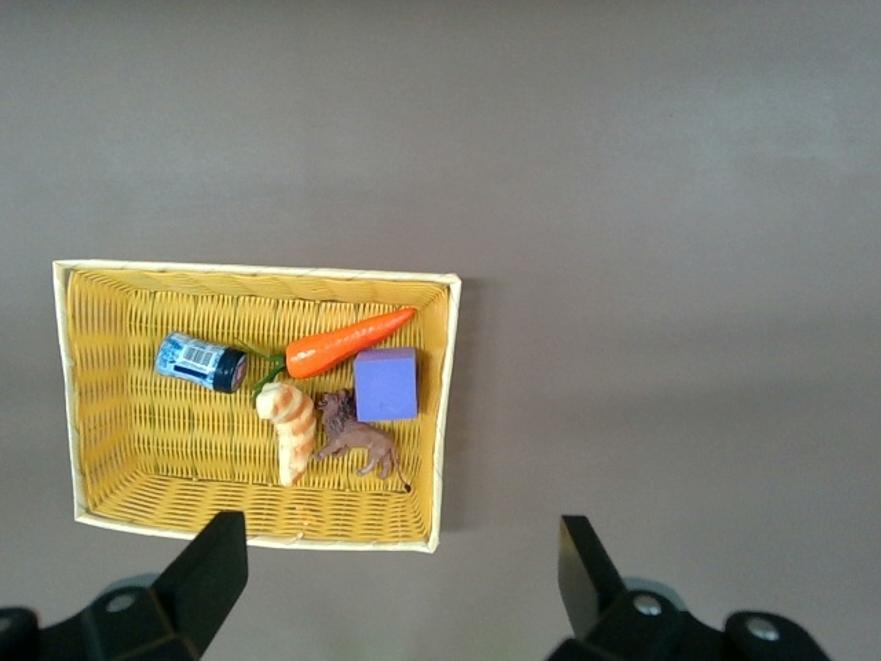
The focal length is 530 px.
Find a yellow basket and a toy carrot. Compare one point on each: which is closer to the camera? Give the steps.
Yellow basket: at (170, 453), depth ≈ 60.5 cm
Toy carrot: at (313, 354), depth ≈ 54.8 cm
Comparison: 54.8 < 60.5
Closer: toy carrot
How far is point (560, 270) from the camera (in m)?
0.569
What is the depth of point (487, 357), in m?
0.586
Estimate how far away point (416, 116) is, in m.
0.543
